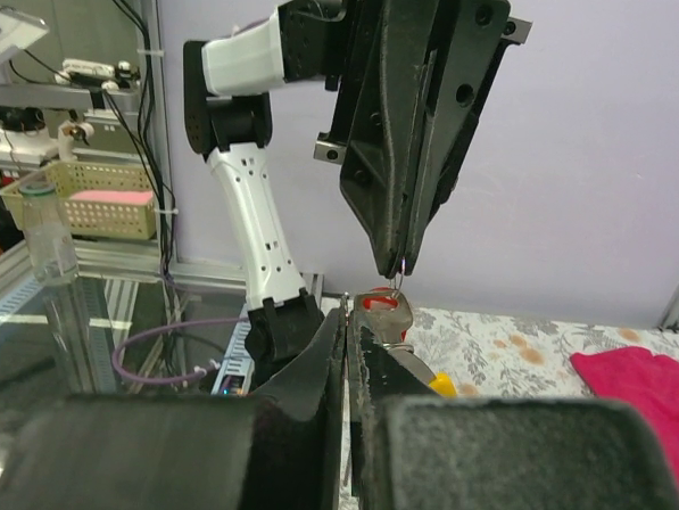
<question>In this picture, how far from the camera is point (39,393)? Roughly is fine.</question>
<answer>Depth: 57 centimetres.</answer>
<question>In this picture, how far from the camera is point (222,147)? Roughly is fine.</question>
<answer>Depth: 51 centimetres.</answer>
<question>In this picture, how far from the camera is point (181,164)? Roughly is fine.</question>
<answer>Depth: 78 centimetres.</answer>
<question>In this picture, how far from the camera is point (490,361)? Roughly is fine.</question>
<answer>Depth: 71 centimetres.</answer>
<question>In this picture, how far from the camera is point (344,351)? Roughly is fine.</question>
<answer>Depth: 11 centimetres.</answer>
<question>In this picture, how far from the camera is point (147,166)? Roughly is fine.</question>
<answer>Depth: 76 centimetres.</answer>
